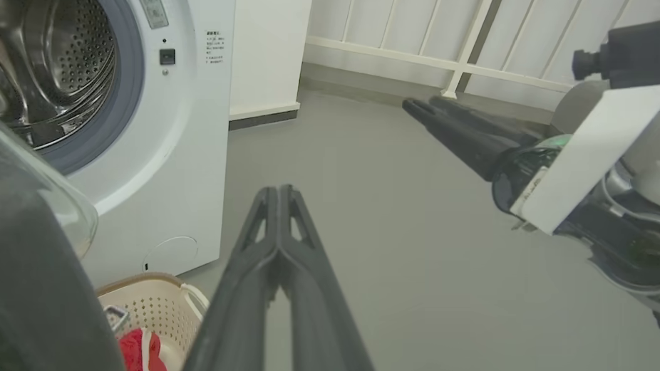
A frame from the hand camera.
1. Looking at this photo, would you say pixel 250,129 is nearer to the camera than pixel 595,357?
no
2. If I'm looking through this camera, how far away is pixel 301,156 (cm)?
about 128 centimeters
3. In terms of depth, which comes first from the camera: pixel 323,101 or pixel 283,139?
pixel 283,139
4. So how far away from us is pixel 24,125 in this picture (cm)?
about 67 centimeters
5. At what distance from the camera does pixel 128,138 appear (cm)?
about 49 centimeters
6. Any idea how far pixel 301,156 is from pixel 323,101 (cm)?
about 58 centimeters
